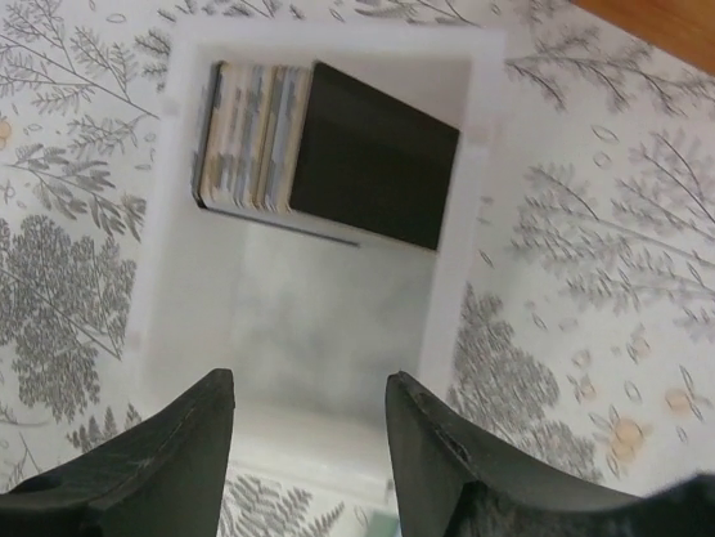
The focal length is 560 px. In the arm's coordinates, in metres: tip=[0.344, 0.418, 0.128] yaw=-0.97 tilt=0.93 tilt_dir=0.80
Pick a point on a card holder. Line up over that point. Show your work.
Card holder: pixel (323, 161)
Spot straight below the gripper: (376, 360)
Offset right in the picture ≈ -0.008 m
Offset up in the picture ≈ 0.075 m
Picture right, in the arm's axes = (cos(yaw), sin(yaw)) = (cos(-0.97), sin(-0.97)) = (0.565, -0.825)
Picture up, in the arm's axes = (-sin(yaw), cos(yaw)) = (0.825, 0.565)
Move = offset right × picture right + offset up × picture up = -0.008 × (0.565, -0.825) + 0.075 × (0.825, 0.565) = (0.057, 0.049) m
New position = tip + move = (0.344, 0.418) + (0.057, 0.049) = (0.401, 0.467) m
Distance to move = √(0.057² + 0.049²) = 0.075 m
Lined up before the move (within 0.02 m)? 0.075 ≥ 0.02, so no
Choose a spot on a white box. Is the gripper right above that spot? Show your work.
White box: pixel (292, 308)
Spot straight below the gripper: (376, 360)
Offset right in the picture ≈ -0.041 m
Offset up in the picture ≈ 0.025 m
Picture right, in the arm's axes = (cos(yaw), sin(yaw)) = (cos(-0.97), sin(-0.97)) = (0.565, -0.825)
Picture up, in the arm's axes = (-sin(yaw), cos(yaw)) = (0.825, 0.565)
Move = offset right × picture right + offset up × picture up = -0.041 × (0.565, -0.825) + 0.025 × (0.825, 0.565) = (-0.003, 0.048) m
New position = tip + move = (0.344, 0.418) + (-0.003, 0.048) = (0.341, 0.466) m
Distance to move = √((-0.003)² + 0.048²) = 0.048 m
Lined up (within 0.02 m)? 0.048 ≥ 0.02, so no
